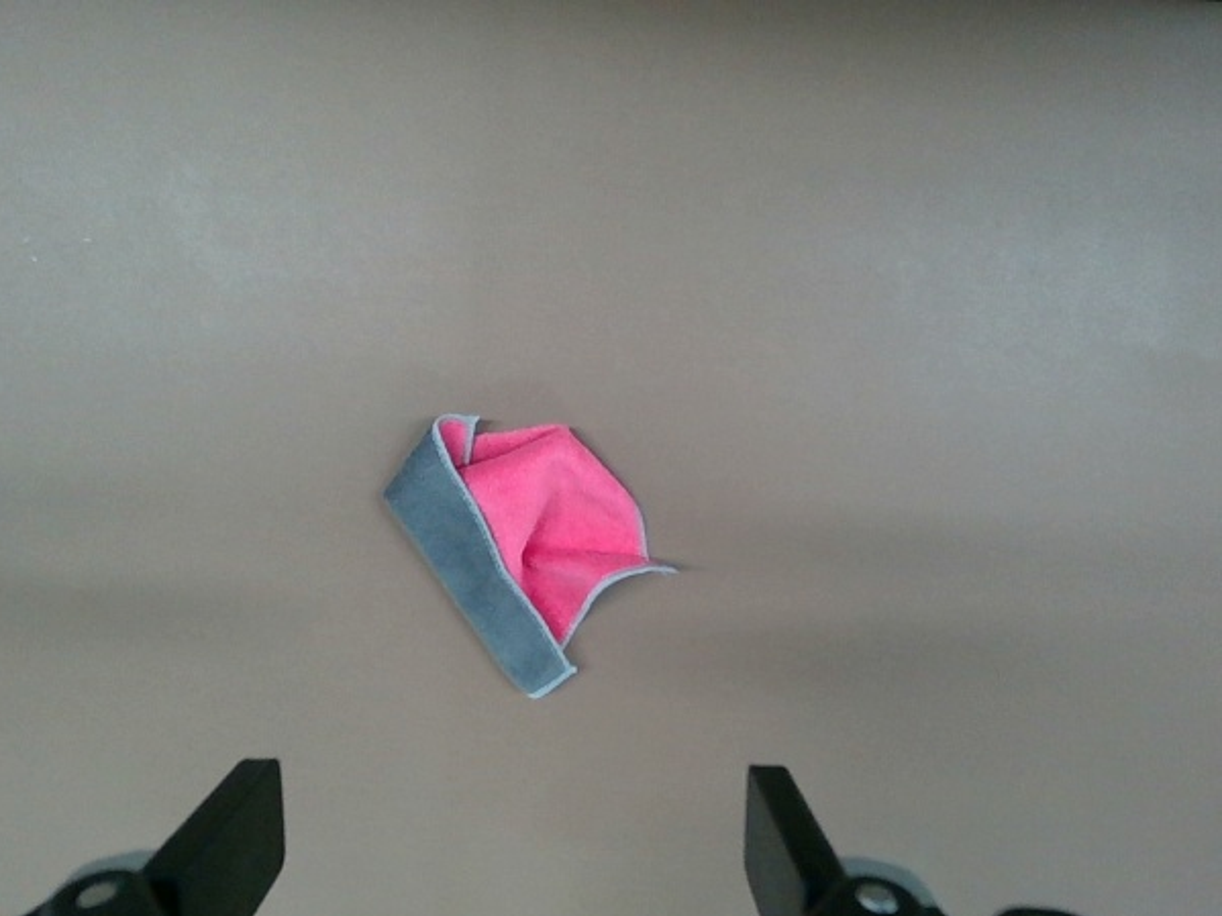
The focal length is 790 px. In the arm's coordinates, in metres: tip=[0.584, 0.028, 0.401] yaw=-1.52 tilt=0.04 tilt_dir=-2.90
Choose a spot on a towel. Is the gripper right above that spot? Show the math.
Towel: at (525, 529)
Where the gripper would land: (549, 493)
Error right in the image ≈ -0.017 m
Error up in the image ≈ -0.025 m
Image right, in the arm's axes = (cos(yaw), sin(yaw)) = (cos(-1.52), sin(-1.52)) = (0.051, -0.999)
Image up, in the arm's axes = (-sin(yaw), cos(yaw)) = (0.999, 0.051)
Move = error right * image right + error up * image up = -0.017 * (0.051, -0.999) + (-0.025) * (0.999, 0.051) = (-0.026, 0.016) m
Target = tip + move = (0.584, 0.028) + (-0.026, 0.016) = (0.558, 0.044) m
Length of the move = sqrt((-0.026)^2 + 0.016^2) = 0.031 m
Lined up (within 0.02 m)? 0.031 >= 0.02, so no
